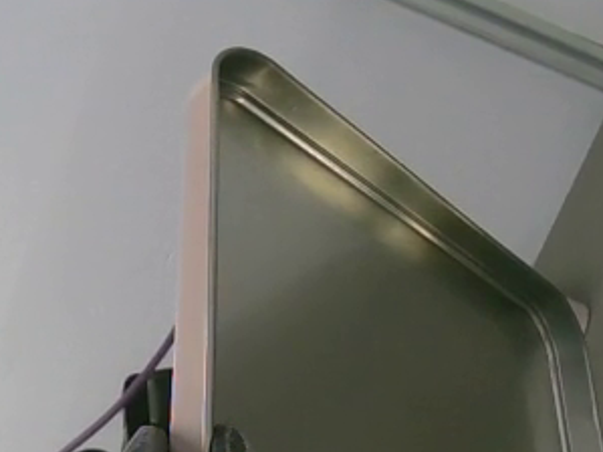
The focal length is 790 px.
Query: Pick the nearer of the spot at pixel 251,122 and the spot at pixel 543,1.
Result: the spot at pixel 251,122
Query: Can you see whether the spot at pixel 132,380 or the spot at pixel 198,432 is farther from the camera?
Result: the spot at pixel 132,380
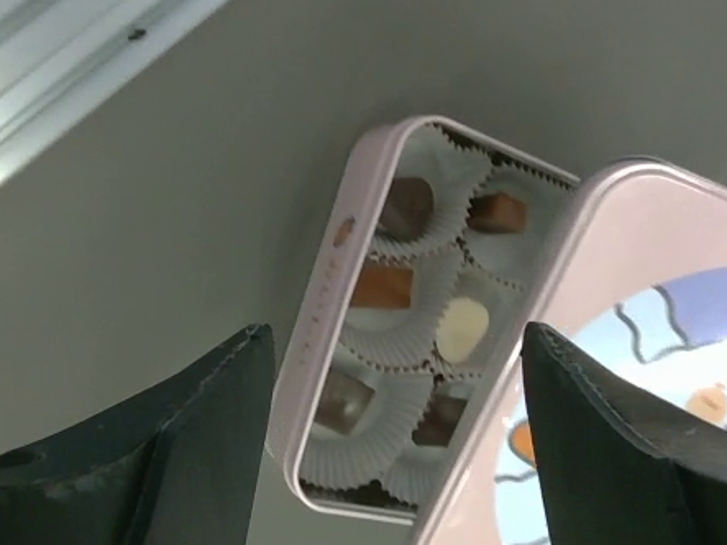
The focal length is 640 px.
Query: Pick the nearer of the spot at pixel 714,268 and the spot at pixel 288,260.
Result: the spot at pixel 714,268
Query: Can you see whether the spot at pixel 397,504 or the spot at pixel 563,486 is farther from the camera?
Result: the spot at pixel 397,504
